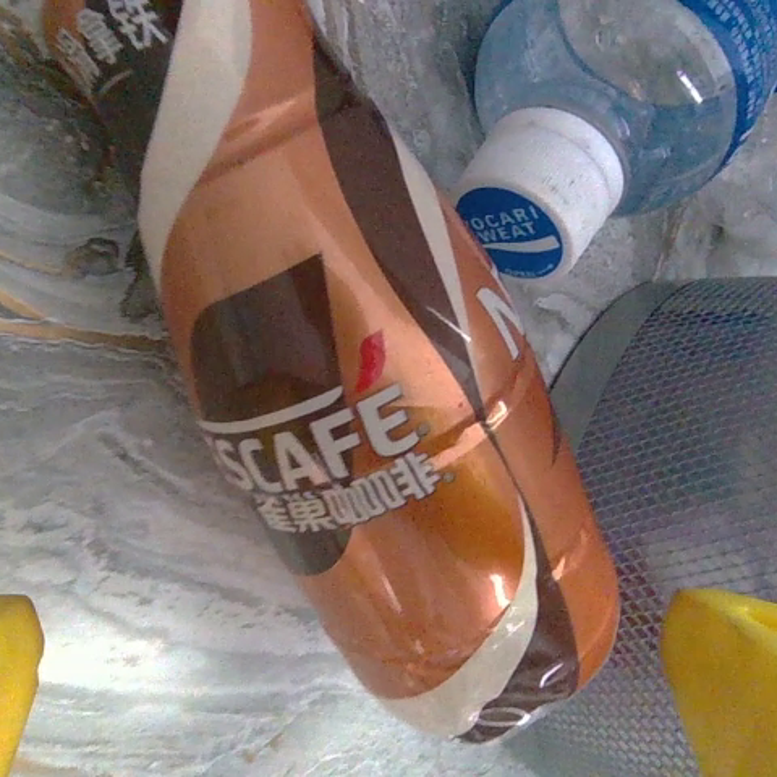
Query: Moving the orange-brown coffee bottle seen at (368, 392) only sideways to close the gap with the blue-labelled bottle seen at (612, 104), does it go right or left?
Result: right
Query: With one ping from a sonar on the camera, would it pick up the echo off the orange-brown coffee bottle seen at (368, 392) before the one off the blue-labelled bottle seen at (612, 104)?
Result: yes
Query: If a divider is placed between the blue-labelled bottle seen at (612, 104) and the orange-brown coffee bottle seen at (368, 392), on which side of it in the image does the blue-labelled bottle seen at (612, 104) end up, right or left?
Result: right
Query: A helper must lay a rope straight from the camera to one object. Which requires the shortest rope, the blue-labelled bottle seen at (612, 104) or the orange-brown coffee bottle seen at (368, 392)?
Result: the orange-brown coffee bottle
